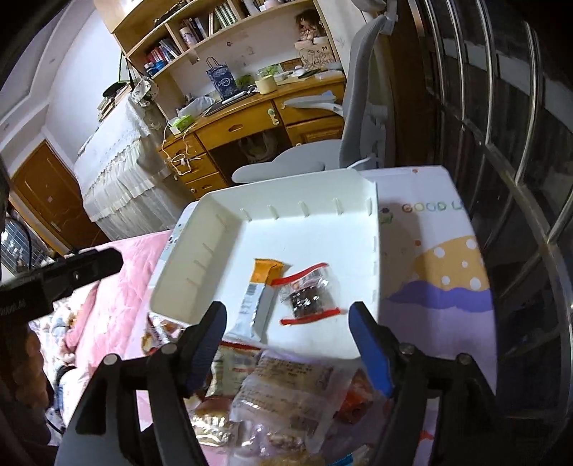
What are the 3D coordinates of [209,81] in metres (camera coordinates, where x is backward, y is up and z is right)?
(-1.187, 1.200, -0.572)

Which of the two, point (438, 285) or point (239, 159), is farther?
point (239, 159)

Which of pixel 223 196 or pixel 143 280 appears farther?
pixel 143 280

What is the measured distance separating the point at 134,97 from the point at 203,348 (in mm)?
1671

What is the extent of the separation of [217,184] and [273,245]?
1152 millimetres

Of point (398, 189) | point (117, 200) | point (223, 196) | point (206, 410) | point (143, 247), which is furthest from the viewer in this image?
point (117, 200)

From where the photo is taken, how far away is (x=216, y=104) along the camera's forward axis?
3.782ft

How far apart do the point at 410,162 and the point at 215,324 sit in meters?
0.872

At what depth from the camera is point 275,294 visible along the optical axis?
31.7 cm

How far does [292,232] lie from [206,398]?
295 millimetres

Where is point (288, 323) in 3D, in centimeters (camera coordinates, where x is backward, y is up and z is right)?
(-28.1, -10.3, 0.1)

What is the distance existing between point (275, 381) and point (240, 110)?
1.106 meters

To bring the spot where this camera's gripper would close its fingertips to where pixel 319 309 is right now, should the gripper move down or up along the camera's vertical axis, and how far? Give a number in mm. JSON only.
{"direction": "down", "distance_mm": 41}

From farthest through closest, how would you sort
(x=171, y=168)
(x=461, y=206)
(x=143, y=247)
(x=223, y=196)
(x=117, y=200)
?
(x=117, y=200), (x=171, y=168), (x=143, y=247), (x=223, y=196), (x=461, y=206)

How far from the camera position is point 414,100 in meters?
0.498

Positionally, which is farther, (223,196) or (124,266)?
(124,266)

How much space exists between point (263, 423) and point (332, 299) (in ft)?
0.588

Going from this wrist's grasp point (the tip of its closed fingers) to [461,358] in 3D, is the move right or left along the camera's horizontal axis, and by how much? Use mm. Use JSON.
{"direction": "right", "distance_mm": 67}

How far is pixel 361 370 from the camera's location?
21.1 centimetres

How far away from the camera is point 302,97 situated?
806 mm

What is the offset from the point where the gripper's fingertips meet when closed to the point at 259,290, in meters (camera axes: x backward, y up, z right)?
(-0.179, -0.026, -0.042)

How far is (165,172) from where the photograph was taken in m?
1.326

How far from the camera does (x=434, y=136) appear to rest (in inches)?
21.14

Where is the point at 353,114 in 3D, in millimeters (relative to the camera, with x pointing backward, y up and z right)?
(-390, 280, 140)

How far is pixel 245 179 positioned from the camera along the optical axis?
51.2 centimetres

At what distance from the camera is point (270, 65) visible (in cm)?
108.2

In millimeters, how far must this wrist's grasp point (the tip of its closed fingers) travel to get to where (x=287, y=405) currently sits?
120
